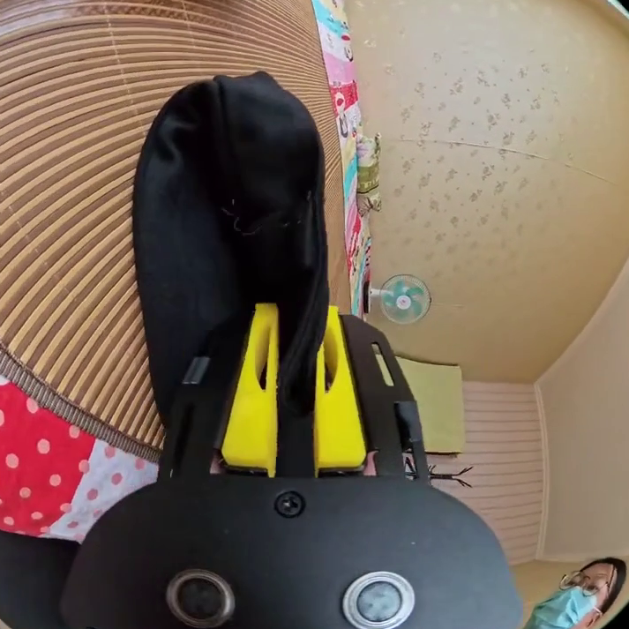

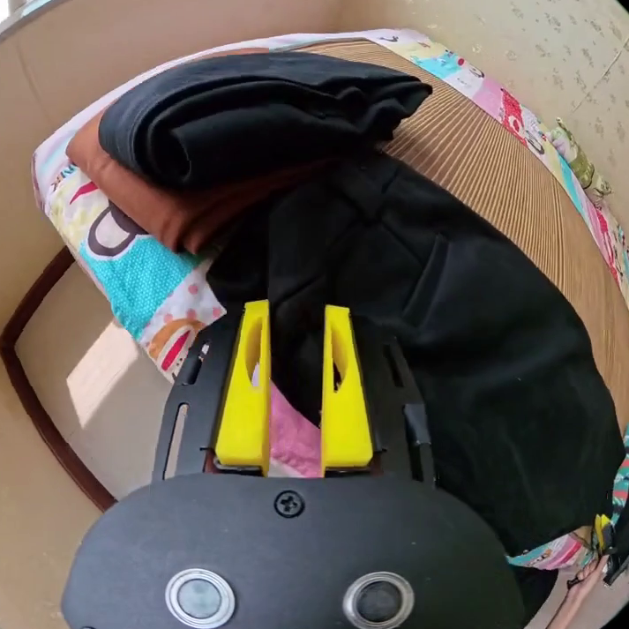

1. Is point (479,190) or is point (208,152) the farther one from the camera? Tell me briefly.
I think point (479,190).
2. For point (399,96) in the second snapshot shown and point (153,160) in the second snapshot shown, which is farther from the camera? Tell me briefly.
Point (399,96) in the second snapshot shown is more distant.
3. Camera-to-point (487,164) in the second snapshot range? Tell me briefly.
Approximately 0.42 m.
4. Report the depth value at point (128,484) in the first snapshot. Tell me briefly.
That's 0.16 m.
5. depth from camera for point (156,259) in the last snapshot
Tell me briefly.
The depth is 0.21 m.
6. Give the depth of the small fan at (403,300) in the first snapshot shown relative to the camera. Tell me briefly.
1.92 m or so.
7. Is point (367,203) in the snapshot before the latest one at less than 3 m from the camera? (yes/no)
Yes.
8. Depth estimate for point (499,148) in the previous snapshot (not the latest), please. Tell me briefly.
It's about 1.15 m away.
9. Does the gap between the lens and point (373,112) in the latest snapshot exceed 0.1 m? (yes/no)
Yes.
